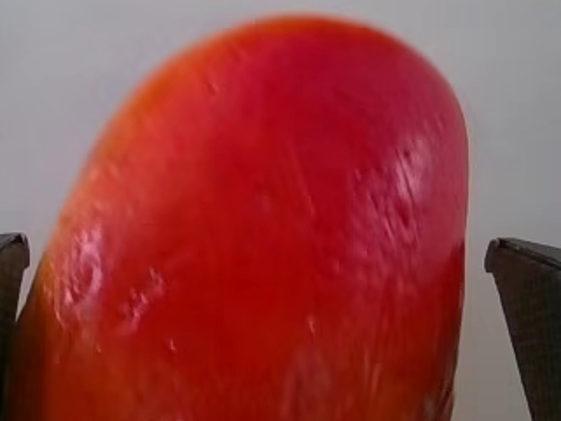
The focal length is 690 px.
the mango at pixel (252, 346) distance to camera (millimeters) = 68
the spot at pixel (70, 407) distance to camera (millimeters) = 68
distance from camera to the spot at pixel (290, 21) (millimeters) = 90
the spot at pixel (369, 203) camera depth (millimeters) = 78
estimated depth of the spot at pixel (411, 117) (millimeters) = 87
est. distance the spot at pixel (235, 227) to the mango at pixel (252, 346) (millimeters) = 13
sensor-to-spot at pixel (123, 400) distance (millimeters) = 67
